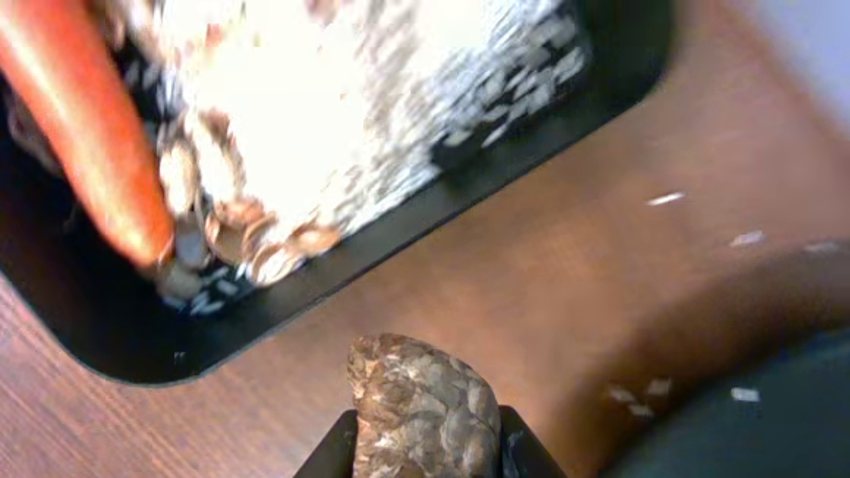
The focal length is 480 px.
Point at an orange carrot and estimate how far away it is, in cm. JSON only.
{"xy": [90, 132], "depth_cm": 13.4}
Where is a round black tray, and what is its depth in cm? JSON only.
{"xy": [800, 425], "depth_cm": 20.4}
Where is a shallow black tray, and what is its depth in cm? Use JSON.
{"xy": [331, 271], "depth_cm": 16.2}
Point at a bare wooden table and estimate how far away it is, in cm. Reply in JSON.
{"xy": [553, 279], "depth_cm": 18.4}
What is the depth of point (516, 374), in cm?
18.6
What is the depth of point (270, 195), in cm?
15.3
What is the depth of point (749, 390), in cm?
19.7
